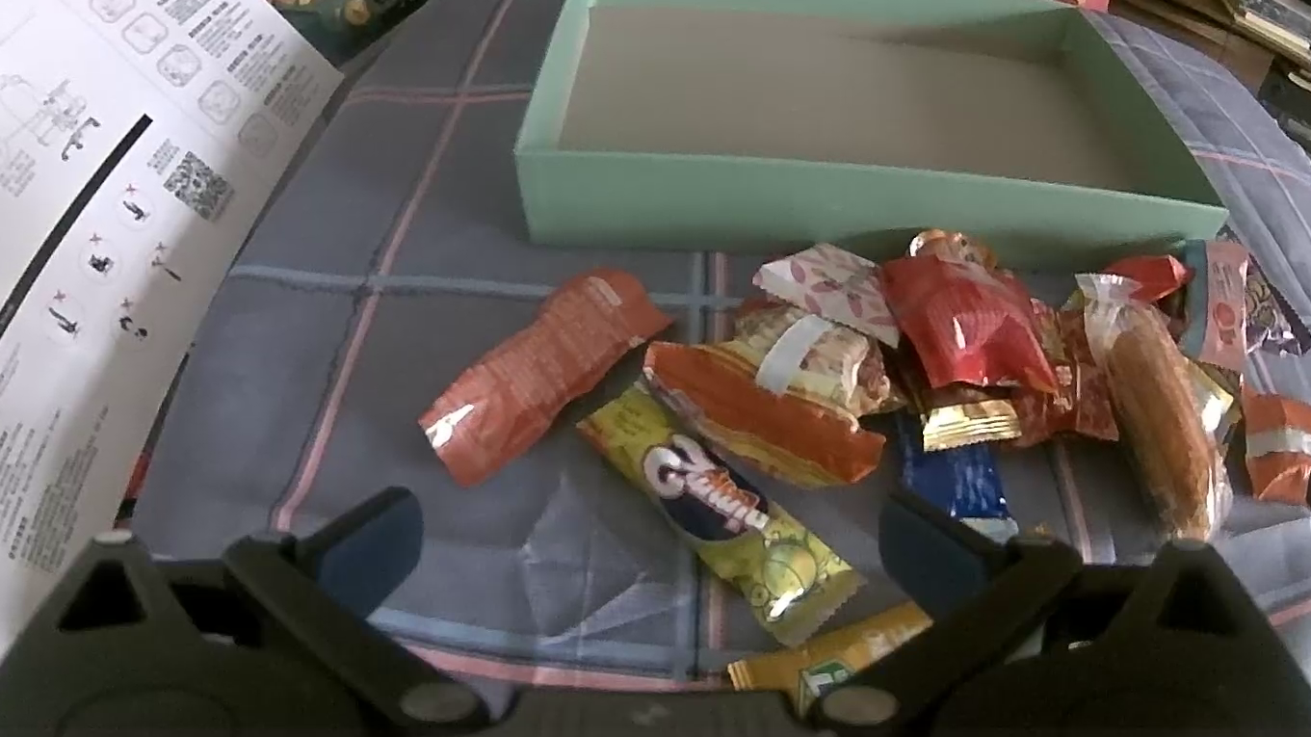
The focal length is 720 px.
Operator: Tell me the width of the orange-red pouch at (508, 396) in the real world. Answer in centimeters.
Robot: 3.7cm
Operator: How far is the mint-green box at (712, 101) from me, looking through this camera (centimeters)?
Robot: 42.9cm
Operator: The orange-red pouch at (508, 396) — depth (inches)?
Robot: 11.0in
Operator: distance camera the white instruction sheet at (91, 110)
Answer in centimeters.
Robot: 36.5cm
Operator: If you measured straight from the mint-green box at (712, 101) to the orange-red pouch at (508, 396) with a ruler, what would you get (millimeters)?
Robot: 242mm
